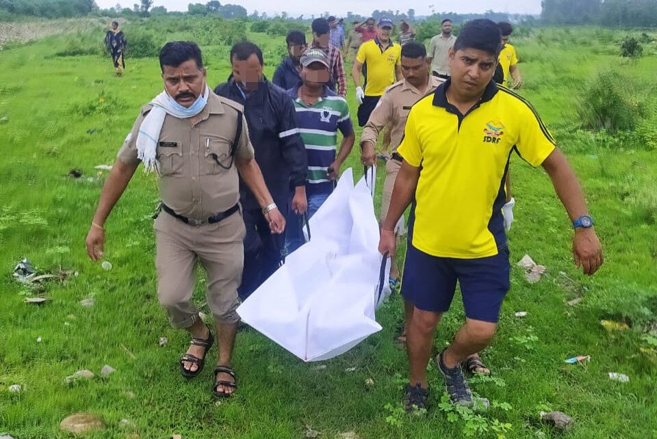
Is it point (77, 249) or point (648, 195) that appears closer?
point (77, 249)

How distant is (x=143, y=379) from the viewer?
3477 mm

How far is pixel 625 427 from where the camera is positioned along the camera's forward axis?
301cm

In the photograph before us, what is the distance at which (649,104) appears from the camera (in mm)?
9797

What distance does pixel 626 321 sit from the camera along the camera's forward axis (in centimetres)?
398

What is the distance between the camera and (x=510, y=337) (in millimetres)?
3961

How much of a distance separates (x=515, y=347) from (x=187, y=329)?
2237mm

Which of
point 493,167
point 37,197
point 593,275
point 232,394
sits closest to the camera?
point 493,167

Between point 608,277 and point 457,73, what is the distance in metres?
3.05

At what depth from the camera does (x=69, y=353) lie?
3717 millimetres

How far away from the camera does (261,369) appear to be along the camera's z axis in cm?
361

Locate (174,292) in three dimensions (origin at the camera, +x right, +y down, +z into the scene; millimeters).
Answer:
(-887, 419, 3160)

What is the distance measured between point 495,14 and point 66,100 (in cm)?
1304

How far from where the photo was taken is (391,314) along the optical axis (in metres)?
4.27

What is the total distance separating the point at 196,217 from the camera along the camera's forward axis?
3156mm

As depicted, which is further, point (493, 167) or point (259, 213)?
point (259, 213)

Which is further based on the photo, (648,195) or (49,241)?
(648,195)

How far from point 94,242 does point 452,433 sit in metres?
2.27

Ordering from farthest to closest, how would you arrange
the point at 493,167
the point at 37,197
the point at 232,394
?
the point at 37,197
the point at 232,394
the point at 493,167

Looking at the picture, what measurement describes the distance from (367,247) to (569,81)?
13.4m

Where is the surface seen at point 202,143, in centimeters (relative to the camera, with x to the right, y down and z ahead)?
(-69, -42, 303)

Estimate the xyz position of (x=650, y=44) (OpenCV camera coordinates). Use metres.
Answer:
(14.81, -8.04, 25.30)

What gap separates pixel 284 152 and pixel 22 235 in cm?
317
